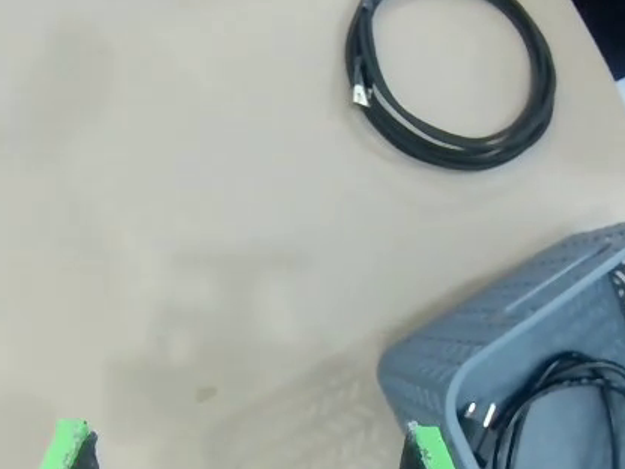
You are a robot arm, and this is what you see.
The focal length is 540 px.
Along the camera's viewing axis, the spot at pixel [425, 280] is 355 mm out.
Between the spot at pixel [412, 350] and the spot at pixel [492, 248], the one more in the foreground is the spot at pixel [412, 350].
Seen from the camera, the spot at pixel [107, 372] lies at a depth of 309 mm.
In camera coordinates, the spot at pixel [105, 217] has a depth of 319 mm.
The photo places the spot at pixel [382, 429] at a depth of 339 mm.
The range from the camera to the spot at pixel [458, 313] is 329 mm.
